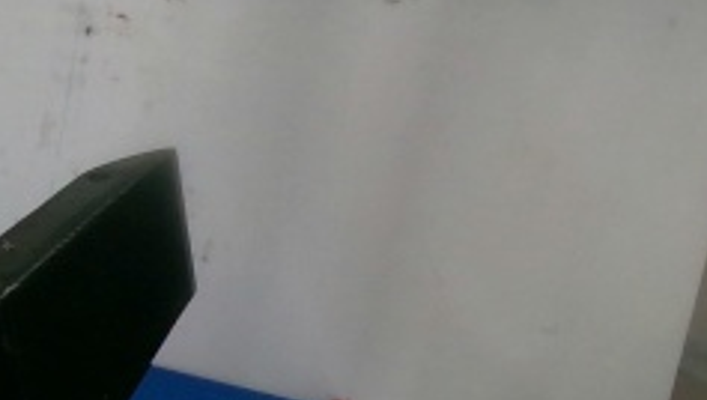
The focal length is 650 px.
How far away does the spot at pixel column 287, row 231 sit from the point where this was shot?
Around 0.299 m.
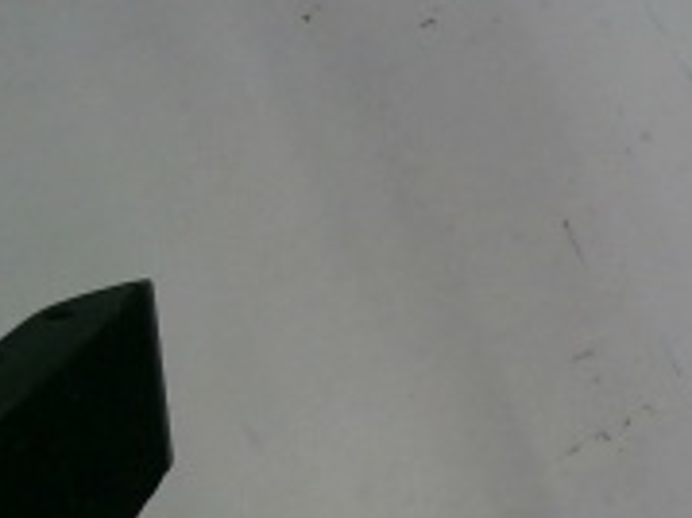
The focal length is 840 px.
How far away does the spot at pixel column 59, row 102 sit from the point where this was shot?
Around 0.292 m.
